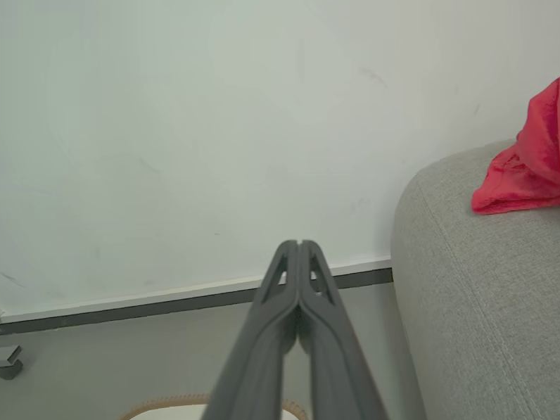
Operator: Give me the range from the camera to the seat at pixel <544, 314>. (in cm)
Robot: 21.6 centimetres
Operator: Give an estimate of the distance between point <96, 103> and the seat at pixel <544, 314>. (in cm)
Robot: 67.6 centimetres
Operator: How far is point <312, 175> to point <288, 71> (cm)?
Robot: 18.1 centimetres
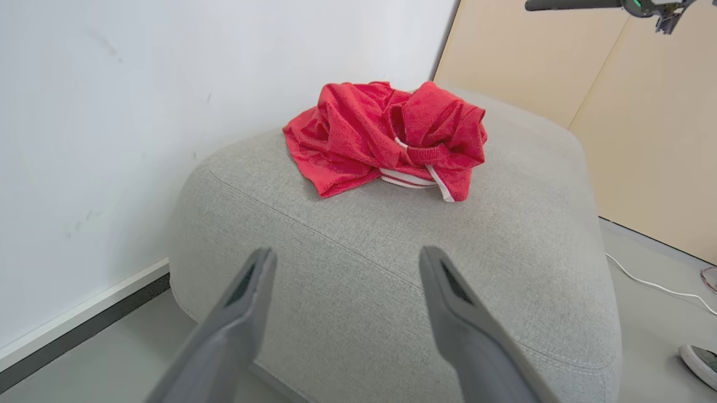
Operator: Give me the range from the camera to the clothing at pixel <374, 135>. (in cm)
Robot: 41.2 centimetres
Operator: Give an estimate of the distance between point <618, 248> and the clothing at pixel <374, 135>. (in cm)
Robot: 132.2 centimetres
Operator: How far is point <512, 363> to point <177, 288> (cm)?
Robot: 51.2 centimetres
